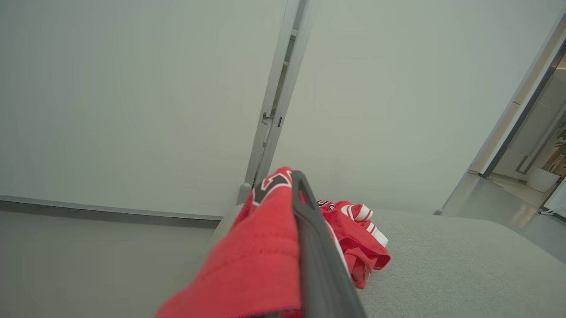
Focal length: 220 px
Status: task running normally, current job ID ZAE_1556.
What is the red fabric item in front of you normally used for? It looks like a garment, which is normally used for wearing.
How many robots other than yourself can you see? None.
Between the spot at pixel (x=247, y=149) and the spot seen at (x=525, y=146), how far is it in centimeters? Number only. 458.9
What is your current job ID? My current job ID is ZAE_1556.
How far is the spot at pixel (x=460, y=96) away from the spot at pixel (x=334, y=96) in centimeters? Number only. 54.0
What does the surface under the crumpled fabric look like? It is a plain, light grey surface with a rounded edge.
